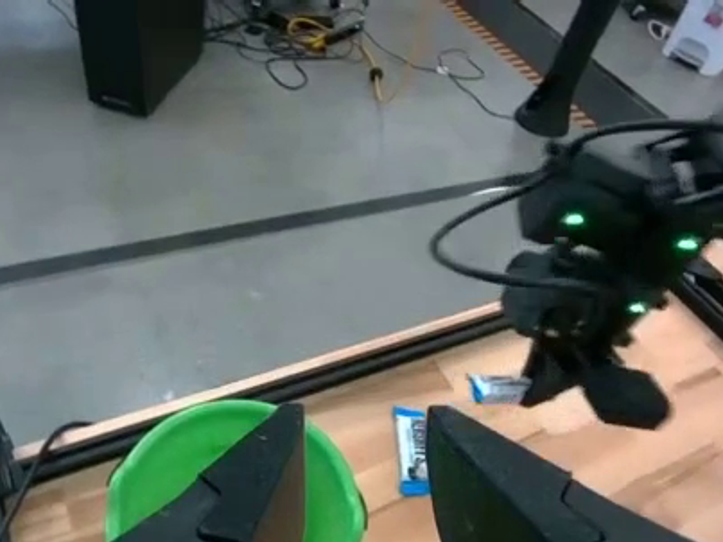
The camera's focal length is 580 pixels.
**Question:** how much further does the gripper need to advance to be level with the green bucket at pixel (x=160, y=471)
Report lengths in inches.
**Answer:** 10.3 in more.

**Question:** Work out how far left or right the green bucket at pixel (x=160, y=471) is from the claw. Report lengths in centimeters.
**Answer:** I'd say 12.3 cm left.

